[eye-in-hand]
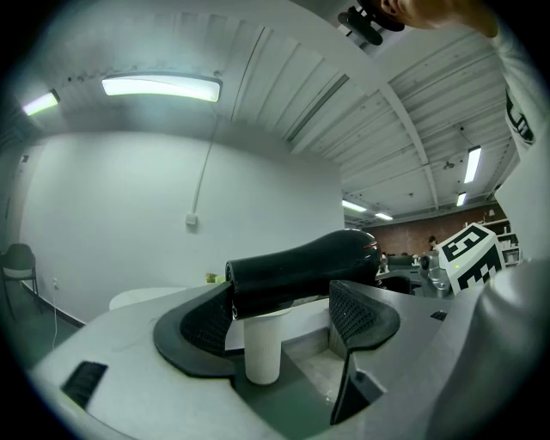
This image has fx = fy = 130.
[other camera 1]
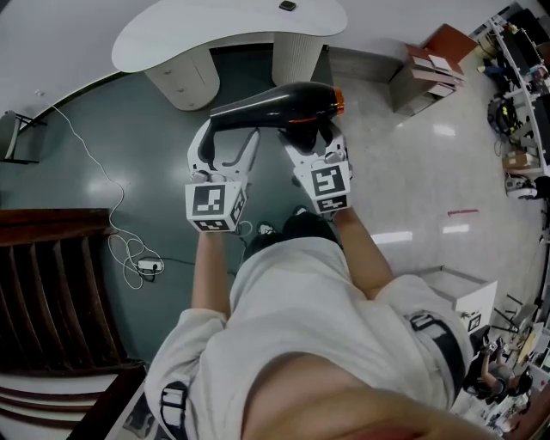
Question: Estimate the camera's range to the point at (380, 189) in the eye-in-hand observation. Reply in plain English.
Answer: Its depth is about 2.74 metres.

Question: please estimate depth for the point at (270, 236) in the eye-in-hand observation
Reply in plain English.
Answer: The point at (270, 236) in the eye-in-hand observation sits about 1.34 metres away.

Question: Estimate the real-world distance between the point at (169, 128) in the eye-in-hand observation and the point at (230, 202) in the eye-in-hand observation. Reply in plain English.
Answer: 1.16 metres

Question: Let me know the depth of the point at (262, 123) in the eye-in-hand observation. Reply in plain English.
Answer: Depth: 1.44 metres.

